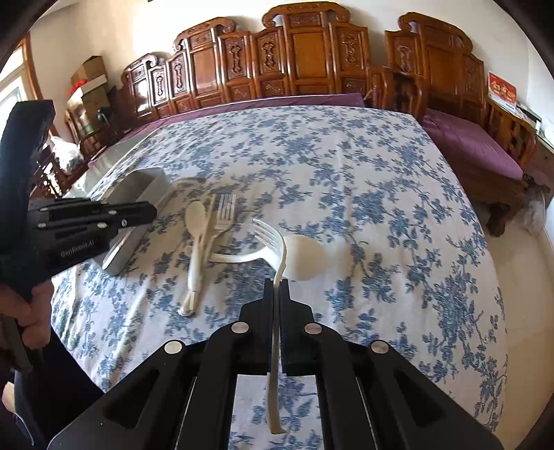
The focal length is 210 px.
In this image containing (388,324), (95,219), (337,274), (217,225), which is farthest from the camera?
(217,225)

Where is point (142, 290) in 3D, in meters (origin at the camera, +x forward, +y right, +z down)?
(0.241, -0.180, 0.077)

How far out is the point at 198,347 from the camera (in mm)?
71

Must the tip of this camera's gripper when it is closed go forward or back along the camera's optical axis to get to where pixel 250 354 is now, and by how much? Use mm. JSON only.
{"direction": "back", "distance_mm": 60}

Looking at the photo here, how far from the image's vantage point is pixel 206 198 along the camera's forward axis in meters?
0.342

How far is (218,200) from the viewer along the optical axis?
33.2cm

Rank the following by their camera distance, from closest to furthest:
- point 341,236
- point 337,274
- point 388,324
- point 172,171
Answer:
point 388,324
point 337,274
point 341,236
point 172,171

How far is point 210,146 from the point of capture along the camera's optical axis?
485 mm

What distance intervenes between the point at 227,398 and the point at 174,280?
0.750 ft

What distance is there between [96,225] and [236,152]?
372mm

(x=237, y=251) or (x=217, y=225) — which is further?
(x=217, y=225)

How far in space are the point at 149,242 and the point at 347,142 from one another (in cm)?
42.0

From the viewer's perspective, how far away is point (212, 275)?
9.59 inches

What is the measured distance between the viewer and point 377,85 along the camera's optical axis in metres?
0.670

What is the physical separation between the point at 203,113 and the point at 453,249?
55.37 inches

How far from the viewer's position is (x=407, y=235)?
235mm

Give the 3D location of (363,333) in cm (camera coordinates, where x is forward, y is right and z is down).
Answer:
(17.4, 8.3, 9.5)

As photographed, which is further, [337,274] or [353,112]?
[353,112]

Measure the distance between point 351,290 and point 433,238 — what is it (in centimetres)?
13.9

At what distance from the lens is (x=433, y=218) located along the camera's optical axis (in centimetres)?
24.4

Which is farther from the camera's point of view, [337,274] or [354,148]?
[354,148]

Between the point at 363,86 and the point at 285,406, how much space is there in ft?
4.475

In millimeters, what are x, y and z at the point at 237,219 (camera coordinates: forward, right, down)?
(298, -54, -20)

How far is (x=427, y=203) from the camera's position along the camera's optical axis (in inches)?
10.32

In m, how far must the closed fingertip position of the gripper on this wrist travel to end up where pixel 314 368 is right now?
0.066

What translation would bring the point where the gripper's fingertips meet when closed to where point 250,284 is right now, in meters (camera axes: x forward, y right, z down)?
(0.100, -0.029, 0.020)

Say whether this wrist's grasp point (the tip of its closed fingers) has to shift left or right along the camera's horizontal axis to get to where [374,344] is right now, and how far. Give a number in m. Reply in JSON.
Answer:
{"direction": "right", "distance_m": 0.037}
